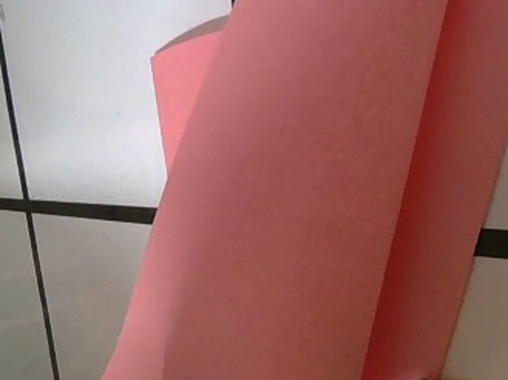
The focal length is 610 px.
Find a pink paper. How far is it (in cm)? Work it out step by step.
Position in the image: (258, 289)
Edges: (168, 178), (392, 230)
Span in the image = √((392 - 168)² + (230 - 178)²) = 230 px
True span ≈ 3.5 cm
Distance = focal length · true span / span in the image = 610 · 3.5 / 230 = 9.3 cm
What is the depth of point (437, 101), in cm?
8.2
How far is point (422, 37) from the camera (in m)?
0.077
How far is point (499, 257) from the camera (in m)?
0.082
